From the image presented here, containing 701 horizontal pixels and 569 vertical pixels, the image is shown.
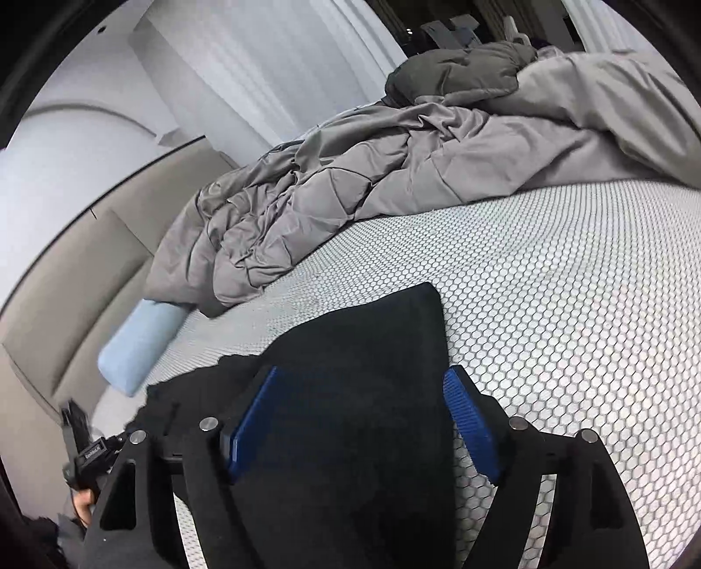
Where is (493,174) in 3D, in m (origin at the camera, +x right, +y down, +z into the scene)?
(0.187, -0.169, 0.314)

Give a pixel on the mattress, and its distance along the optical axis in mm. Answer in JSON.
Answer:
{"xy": [569, 284], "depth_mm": 182}

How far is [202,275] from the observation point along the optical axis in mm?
629

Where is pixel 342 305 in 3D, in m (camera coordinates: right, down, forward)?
(-0.021, 0.011, 0.338)

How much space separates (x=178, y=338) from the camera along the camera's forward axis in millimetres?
618

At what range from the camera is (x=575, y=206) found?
0.24m

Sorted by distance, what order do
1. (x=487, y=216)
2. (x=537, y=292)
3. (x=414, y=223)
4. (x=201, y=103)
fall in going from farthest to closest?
1. (x=201, y=103)
2. (x=414, y=223)
3. (x=487, y=216)
4. (x=537, y=292)

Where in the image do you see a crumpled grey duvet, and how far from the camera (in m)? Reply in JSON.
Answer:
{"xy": [394, 165], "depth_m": 0.442}

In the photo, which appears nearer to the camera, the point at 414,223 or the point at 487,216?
the point at 487,216

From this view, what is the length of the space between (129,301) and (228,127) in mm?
1231

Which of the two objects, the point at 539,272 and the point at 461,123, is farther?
the point at 461,123

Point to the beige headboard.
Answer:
[65,280]

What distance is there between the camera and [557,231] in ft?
0.75

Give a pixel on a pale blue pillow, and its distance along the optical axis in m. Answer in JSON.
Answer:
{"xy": [140, 341], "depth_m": 0.598}

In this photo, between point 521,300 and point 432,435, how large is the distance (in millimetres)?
136

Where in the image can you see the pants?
[373, 350]

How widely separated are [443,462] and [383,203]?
0.41m

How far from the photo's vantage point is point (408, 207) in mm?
416

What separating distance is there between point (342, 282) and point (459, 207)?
0.20 meters

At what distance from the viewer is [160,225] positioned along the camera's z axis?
3.465ft

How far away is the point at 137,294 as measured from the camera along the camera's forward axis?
875 millimetres

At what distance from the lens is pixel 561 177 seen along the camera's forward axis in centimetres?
25.8
